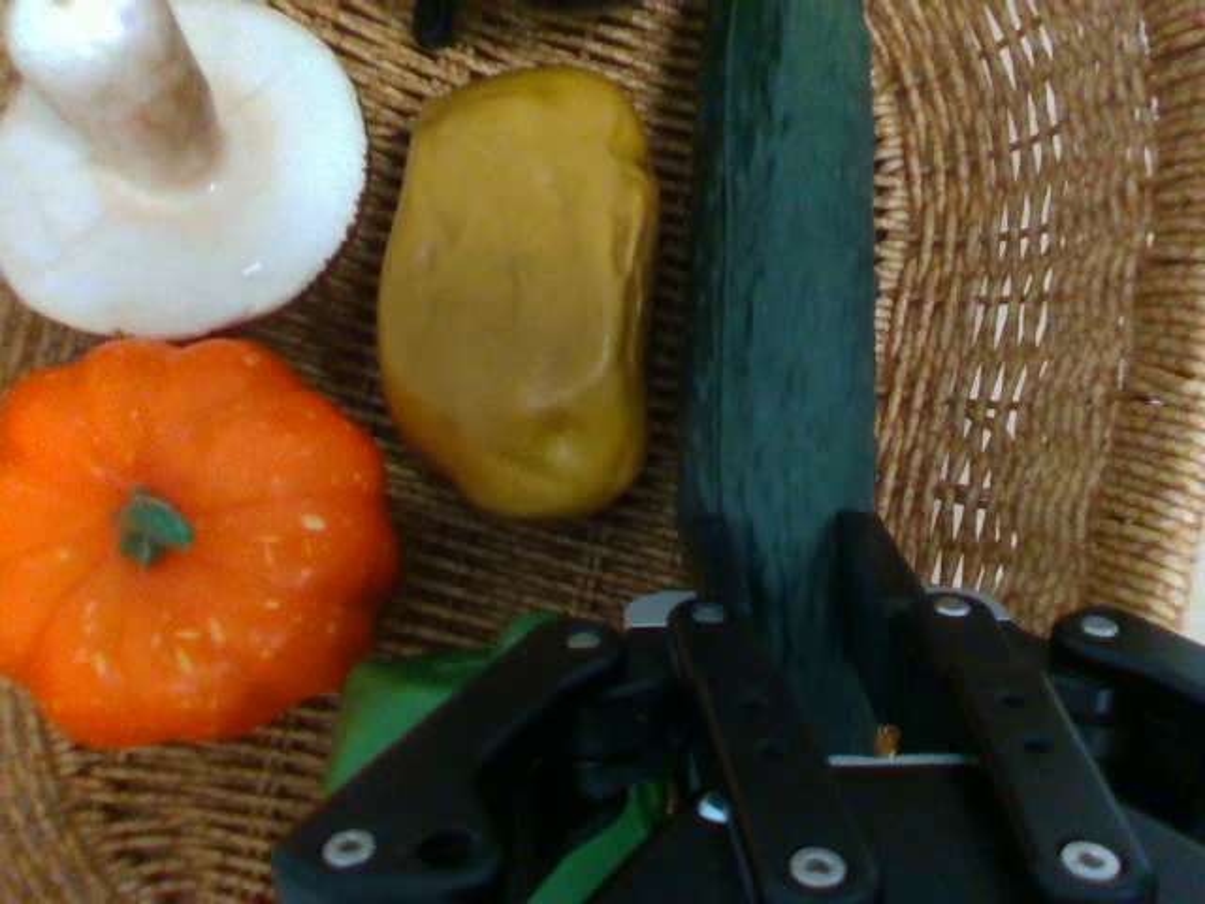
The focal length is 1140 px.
[request] Tell me how wide the yellow-brown potato at (x=518, y=290) is.
[reply] 5.2 centimetres
[request] Measure the yellow-brown potato at (x=518, y=290) for me, longest side.
[reply] 8.9 centimetres
[request] From the camera's point of view, which is nearer: the white mushroom at (x=177, y=162) or the orange pumpkin at (x=177, y=526)?
[reply] The orange pumpkin
